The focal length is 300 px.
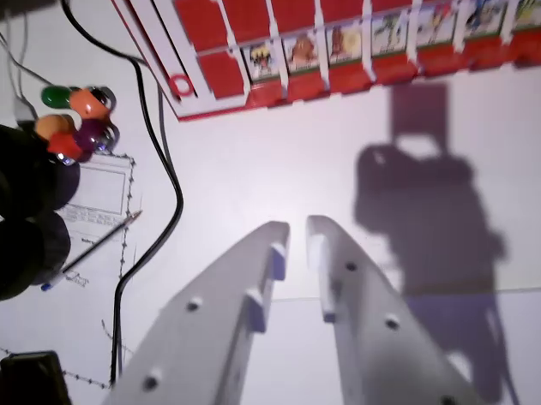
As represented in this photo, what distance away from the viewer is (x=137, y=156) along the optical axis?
0.931 feet

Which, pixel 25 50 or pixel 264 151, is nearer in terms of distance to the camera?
pixel 264 151

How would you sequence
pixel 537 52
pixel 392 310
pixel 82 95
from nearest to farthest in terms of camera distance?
pixel 392 310 < pixel 537 52 < pixel 82 95

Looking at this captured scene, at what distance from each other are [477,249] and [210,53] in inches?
10.07

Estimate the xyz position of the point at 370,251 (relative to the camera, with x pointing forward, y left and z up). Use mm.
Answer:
(251, -84, -41)

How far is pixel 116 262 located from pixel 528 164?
0.369m

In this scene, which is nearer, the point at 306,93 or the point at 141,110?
the point at 306,93

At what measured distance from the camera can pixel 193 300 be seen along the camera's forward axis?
6.6 cm

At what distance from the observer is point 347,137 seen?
0.810 feet

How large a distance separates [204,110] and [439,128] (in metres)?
0.193

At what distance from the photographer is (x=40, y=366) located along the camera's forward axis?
31.4 cm

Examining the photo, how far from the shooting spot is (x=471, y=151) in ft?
0.759

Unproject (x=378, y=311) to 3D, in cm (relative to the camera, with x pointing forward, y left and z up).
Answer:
(6.2, -2.2, -2.2)

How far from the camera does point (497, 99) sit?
225mm

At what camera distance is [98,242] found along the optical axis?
297 millimetres

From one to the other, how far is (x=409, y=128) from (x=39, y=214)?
1.198 ft

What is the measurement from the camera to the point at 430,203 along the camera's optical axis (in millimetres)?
239

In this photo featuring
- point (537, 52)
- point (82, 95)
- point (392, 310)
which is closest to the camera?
point (392, 310)

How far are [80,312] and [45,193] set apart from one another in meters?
0.128

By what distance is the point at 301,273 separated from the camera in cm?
26.4

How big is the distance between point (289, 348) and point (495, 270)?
0.595ft

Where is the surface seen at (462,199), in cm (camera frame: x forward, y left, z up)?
(23.5, -15.2, 0.3)

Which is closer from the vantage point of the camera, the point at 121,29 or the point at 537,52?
the point at 537,52
